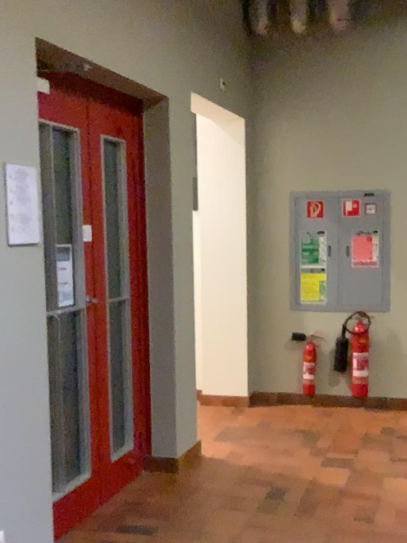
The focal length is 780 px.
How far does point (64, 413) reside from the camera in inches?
153

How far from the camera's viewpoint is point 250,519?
3.82m

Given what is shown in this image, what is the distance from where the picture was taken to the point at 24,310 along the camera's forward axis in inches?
120

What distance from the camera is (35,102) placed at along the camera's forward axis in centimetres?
330

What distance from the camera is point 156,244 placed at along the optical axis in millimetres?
4558

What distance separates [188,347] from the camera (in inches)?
186

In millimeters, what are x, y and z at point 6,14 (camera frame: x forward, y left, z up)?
(2899, 707, 922)

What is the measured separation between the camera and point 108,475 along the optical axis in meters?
4.21

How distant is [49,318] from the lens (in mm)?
3747

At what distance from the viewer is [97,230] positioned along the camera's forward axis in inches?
165

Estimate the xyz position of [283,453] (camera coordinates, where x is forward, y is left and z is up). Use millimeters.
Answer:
(4891, -508, -1151)

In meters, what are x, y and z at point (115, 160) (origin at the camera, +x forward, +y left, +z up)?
(4.38, 0.48, 0.61)
